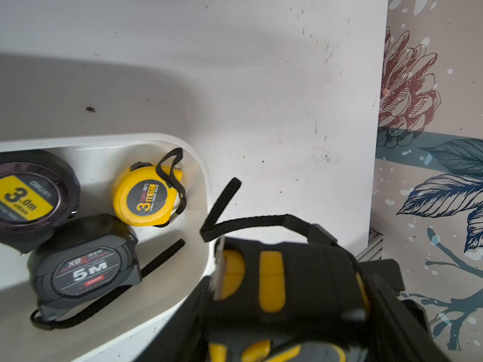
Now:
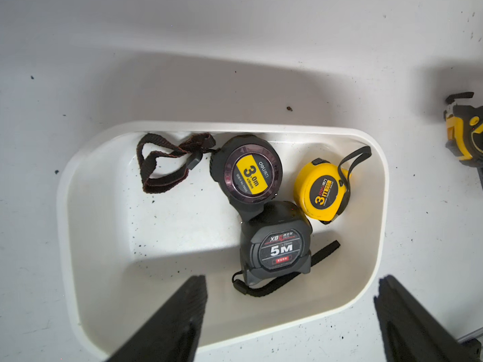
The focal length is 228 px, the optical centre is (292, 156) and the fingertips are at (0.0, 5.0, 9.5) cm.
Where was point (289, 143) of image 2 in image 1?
[97, 149]
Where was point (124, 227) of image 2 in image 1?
out of view
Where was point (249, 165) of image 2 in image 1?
[12, 188]
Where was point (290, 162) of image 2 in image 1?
[104, 170]
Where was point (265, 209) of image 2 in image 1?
[58, 232]
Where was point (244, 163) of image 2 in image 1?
[2, 187]
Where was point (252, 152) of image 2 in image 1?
[13, 172]
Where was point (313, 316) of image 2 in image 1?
[146, 322]
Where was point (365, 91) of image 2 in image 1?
[196, 85]
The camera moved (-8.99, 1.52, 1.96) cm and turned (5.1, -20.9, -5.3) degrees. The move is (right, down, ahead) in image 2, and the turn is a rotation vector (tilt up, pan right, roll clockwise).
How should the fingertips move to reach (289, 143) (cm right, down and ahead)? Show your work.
Same point in image 1: (97, 149)
Lens distortion: small
Corrected for the turn = (97, 149) rotated by (-5.1, 20.9, 5.3) degrees = (211, 158)
Parallax in x = 211 - 289 = -78 px
Pixels from centre = 211 - 292 = -81 px
Depth = (focal length · move right - pixels from centre · move ahead) / parallax = (228 · (-8.99) - (-81) · 1.96) / (-78) = (-2049.72 - (-158.76)) / (-78) = -1890.96 / (-78) = 24.2 cm
Right of the camera ≈ -0.3 cm
Down from the camera ≈ -1.2 cm
Offset = (right, down, depth) - fingertips = (-0.3, -1.2, 24.2) - (0.0, 5.0, 9.5) = (-0.3, -6.2, 14.7) cm
Would closing now pinch that exact spot? no
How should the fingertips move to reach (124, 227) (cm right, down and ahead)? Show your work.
Same point in image 1: out of view, so can't triangulate
Estimated depth ≈ 20.0 cm
Right of the camera ≈ -14.7 cm
Down from the camera ≈ 5.9 cm
Offset = (right, down, depth) - fingertips = (-14.7, 5.9, 20.0) - (0.0, 5.0, 9.5) = (-14.7, 0.9, 10.5) cm
Would closing now pinch that exact spot? no
